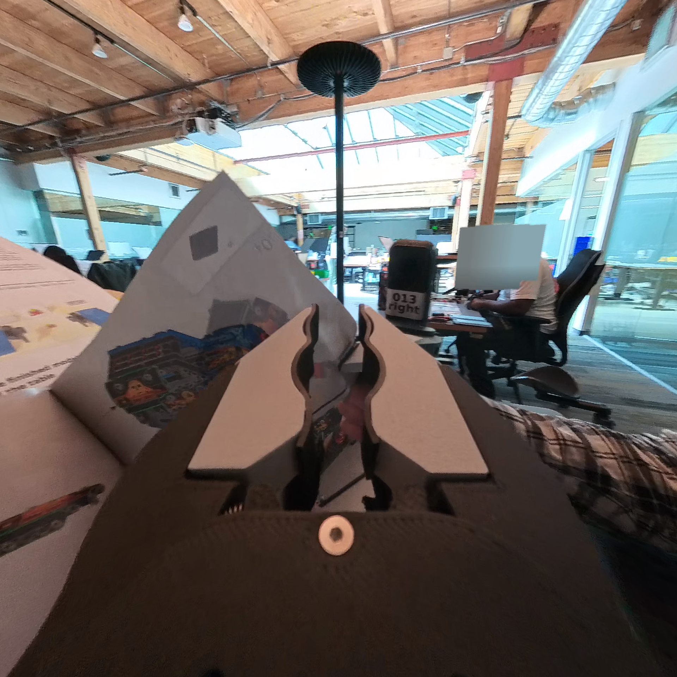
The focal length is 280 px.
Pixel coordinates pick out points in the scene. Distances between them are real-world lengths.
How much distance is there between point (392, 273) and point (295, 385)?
0.226 metres

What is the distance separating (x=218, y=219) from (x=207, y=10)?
14.673 feet

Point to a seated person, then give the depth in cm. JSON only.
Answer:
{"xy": [523, 307], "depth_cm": 183.5}

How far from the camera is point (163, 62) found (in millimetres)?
3256

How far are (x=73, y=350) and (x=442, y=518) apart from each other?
0.291m

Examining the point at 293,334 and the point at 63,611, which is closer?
the point at 63,611

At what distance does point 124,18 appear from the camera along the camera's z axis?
2.810m

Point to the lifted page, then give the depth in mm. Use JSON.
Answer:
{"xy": [227, 278], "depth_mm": 147}

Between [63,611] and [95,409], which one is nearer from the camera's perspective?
[63,611]

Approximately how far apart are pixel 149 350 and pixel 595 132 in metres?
5.573

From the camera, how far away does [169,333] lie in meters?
0.161

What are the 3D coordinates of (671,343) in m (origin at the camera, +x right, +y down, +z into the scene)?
(3.312, 0.047, 2.821)

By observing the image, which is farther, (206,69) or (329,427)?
(206,69)

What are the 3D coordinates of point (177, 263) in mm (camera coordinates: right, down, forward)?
(-83, -39, 146)

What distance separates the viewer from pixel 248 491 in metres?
0.059

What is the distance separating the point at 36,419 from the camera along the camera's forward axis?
168 mm

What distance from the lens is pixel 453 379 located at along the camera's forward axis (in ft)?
0.291

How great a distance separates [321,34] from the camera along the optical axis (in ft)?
10.689

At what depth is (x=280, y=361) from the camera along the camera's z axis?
0.096m
